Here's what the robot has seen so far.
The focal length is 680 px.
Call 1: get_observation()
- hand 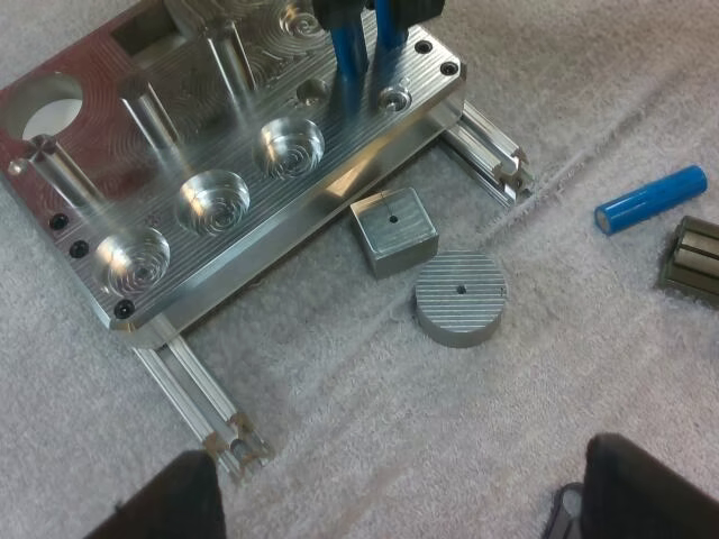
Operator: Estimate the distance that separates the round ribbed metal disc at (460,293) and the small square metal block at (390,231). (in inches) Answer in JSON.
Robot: {"answer_in": 2.1}
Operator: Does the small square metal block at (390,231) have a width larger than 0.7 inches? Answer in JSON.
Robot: {"answer": true}
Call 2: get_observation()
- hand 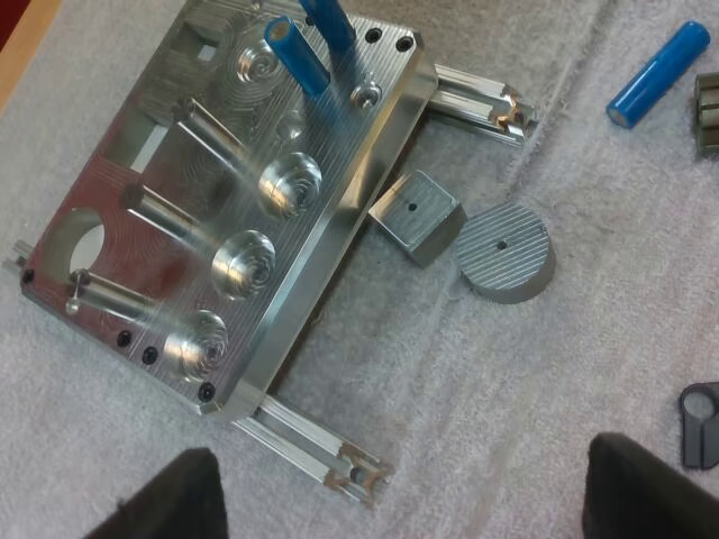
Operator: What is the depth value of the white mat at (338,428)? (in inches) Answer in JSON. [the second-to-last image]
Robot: {"answer_in": 14.8}
